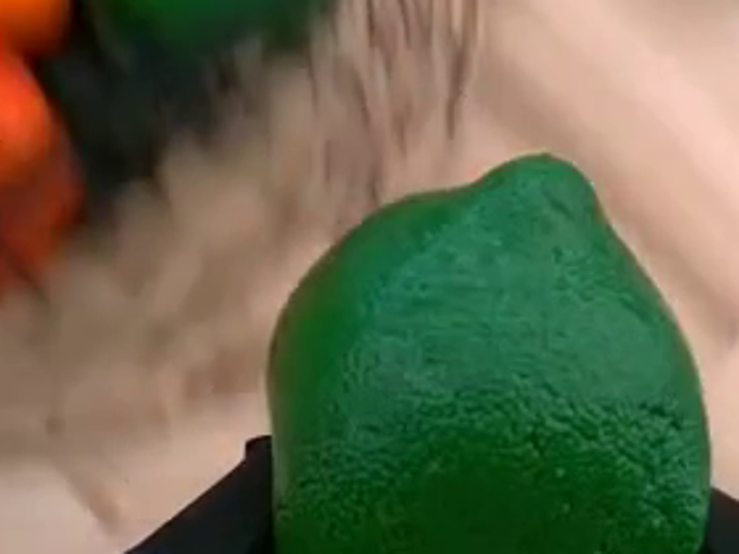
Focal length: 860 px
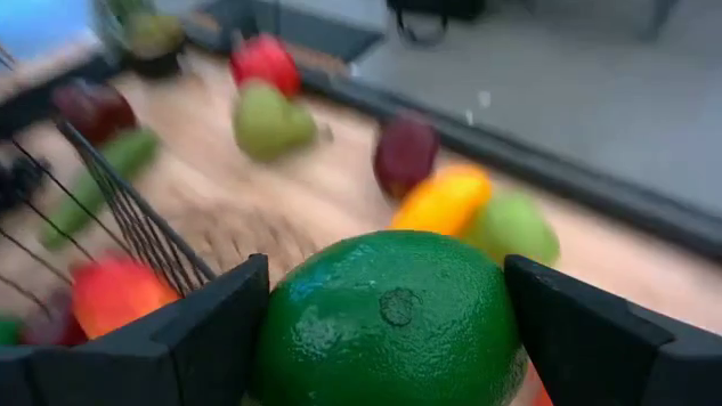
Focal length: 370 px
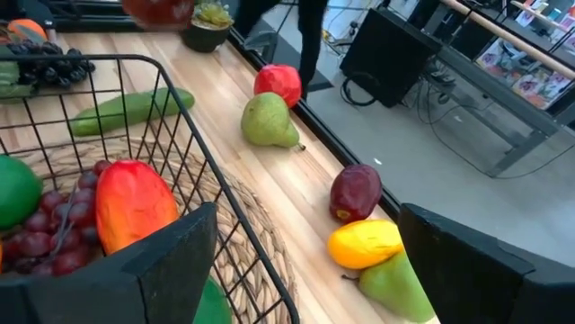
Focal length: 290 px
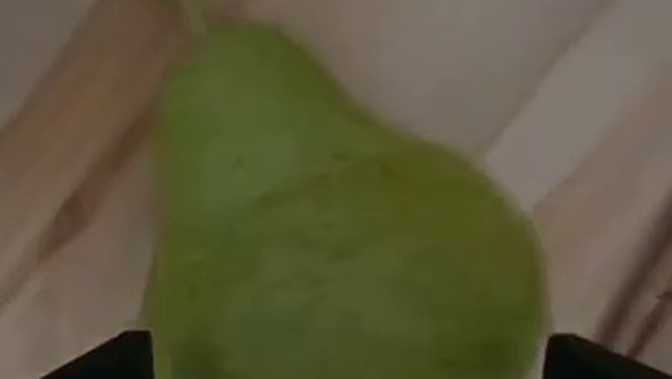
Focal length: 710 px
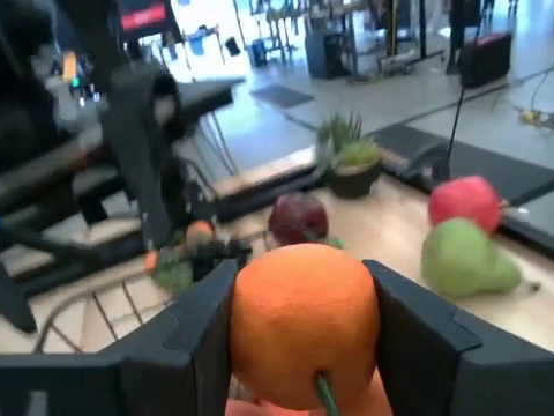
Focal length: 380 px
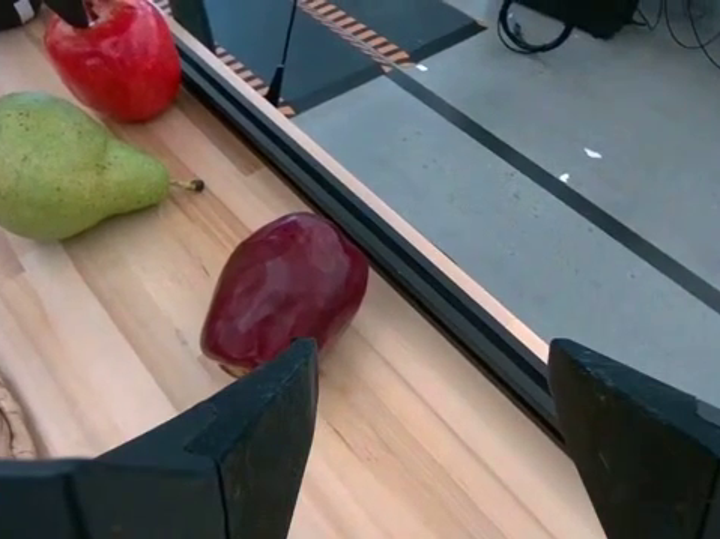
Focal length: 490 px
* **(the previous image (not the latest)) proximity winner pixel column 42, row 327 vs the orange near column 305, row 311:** orange near column 305, row 311
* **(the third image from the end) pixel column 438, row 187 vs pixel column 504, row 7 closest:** pixel column 438, row 187
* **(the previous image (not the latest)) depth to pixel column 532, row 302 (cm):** 37.3
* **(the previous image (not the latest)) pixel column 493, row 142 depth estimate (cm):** 247.3
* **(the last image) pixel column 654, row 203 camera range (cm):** 144.1
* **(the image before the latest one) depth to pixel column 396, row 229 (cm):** 52.3
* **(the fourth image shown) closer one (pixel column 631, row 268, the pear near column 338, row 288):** pear near column 338, row 288
